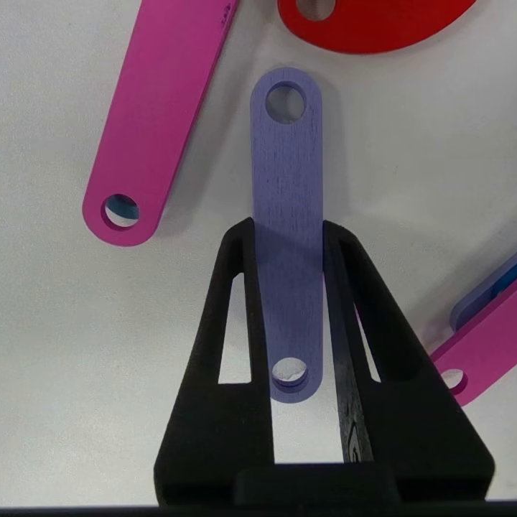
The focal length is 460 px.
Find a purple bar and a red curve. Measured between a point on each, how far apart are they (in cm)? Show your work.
Purple bar: pixel (286, 186), depth ≈ 11.4 cm
Red curve: pixel (376, 21), depth ≈ 11.0 cm
Difference in the image plane ≈ 4.5 cm
Depth difference = 11.4 - 11.0 = 0.4 cm
Distance = √(difference in the image plane² + depth difference²) = √(4.5² + 0.4²) = 4.5 cm
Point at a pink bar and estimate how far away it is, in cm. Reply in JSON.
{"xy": [160, 115], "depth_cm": 11.1}
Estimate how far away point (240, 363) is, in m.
0.146
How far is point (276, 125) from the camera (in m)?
0.112
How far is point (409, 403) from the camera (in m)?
0.074
